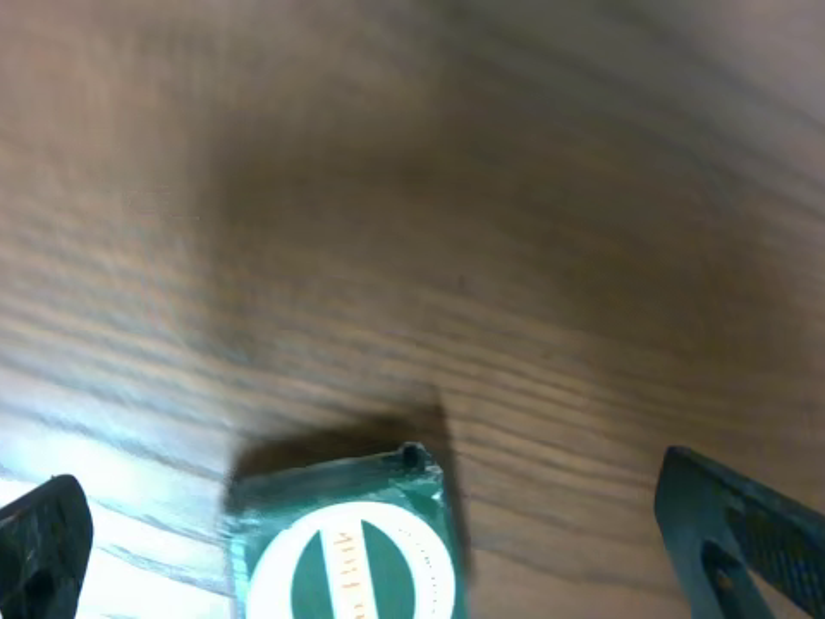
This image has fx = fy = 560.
Input: How much space is there between your fingertips and the green packet @ [346, 542]? No need to be exact.
Output: Distance is 7 centimeters.
